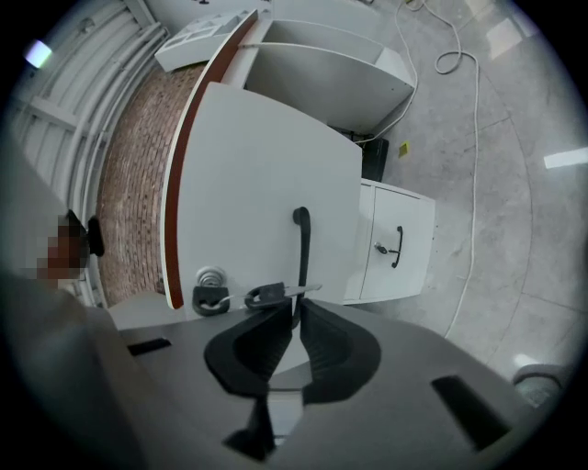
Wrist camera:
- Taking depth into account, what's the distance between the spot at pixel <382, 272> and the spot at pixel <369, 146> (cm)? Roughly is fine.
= 67
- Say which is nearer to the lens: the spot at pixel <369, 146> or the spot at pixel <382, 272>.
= spot at pixel <382, 272>
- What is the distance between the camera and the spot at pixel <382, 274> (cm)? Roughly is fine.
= 34
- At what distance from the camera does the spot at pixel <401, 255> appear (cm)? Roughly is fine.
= 34
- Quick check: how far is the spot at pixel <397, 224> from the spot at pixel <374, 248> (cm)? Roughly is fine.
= 10
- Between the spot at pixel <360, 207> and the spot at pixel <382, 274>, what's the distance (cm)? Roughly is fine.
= 20
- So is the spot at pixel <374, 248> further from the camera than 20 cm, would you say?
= yes
